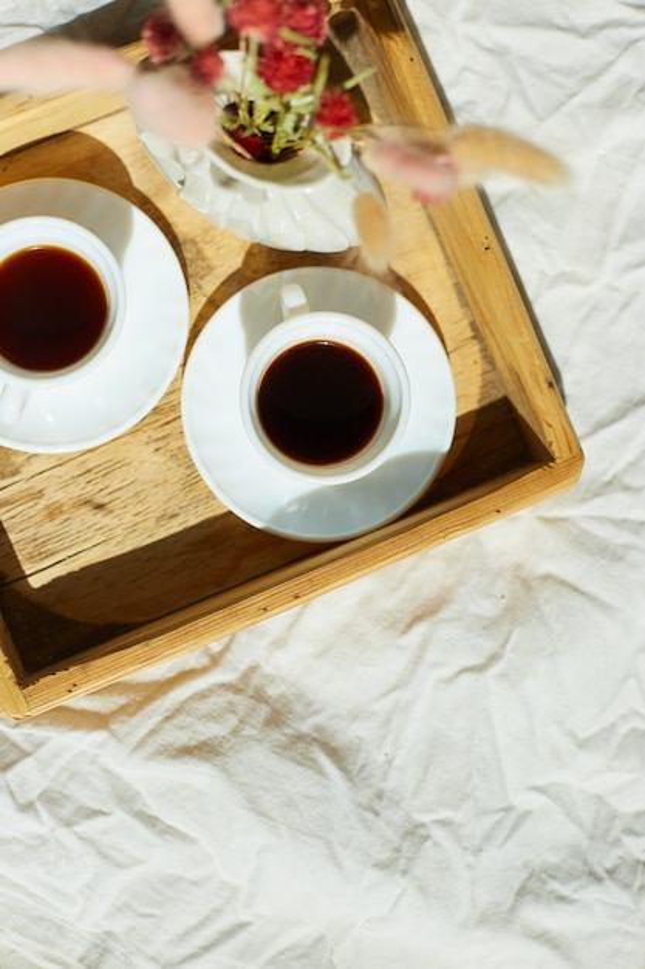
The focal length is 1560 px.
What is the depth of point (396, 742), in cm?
88.9
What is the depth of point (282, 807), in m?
0.884
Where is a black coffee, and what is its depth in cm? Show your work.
Location: (320, 403)
Opposite edges: (259, 395), (382, 409)
Span in pixels = sqrt((382 - 259)**2 + (409 - 395)**2) = 124 px
Real span ~ 6.4 cm
Depth = focal length * real span / span in pixels = 1560 * 6.4 / 124 = 80.5 cm
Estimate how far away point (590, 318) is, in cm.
89.0
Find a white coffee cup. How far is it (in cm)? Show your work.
Location: (324, 393)
Opposite edges: (286, 285), (351, 479)
Span in pixels = sqrt((351 - 286)**2 + (479 - 285)**2) = 205 px
Real span ~ 10.4 cm
Depth = focal length * real span / span in pixels = 1560 * 10.4 / 205 = 79.1 cm
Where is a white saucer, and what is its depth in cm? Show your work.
Location: (274, 486)
Opposite edges: (181, 406), (453, 415)
Span in pixels = sqrt((453 - 181)**2 + (415 - 406)**2) = 272 px
Real span ~ 14.2 cm
Depth = focal length * real span / span in pixels = 1560 * 14.2 / 272 = 81.4 cm
